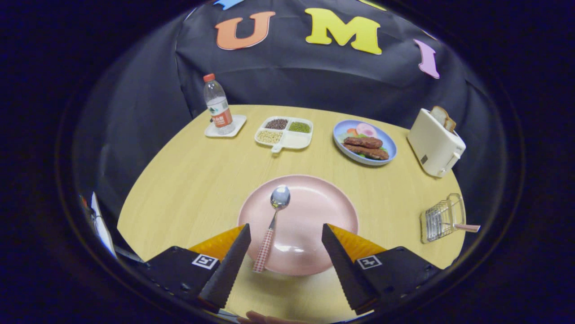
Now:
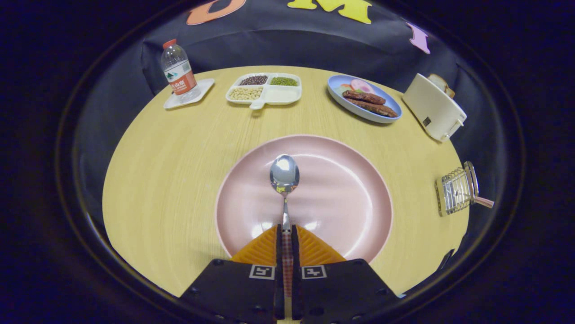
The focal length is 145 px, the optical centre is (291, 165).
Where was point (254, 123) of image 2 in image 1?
[272, 162]
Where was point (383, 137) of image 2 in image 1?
[373, 178]
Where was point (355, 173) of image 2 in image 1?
[336, 204]
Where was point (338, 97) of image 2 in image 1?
[338, 144]
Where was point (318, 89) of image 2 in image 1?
[326, 134]
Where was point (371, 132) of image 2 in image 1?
[362, 174]
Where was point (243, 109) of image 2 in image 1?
[266, 149]
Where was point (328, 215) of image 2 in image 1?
[310, 230]
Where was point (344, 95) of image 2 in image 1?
[344, 142]
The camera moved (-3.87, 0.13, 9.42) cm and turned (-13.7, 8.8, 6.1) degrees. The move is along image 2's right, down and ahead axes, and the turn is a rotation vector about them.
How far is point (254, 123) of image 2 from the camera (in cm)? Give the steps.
Same point in image 1: (272, 162)
Lens distortion: too large to triangulate
Depth ≈ 23.5 cm
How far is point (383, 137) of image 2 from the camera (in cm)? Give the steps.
Same point in image 1: (373, 178)
Lens distortion: too large to triangulate
Depth ≈ 24.7 cm
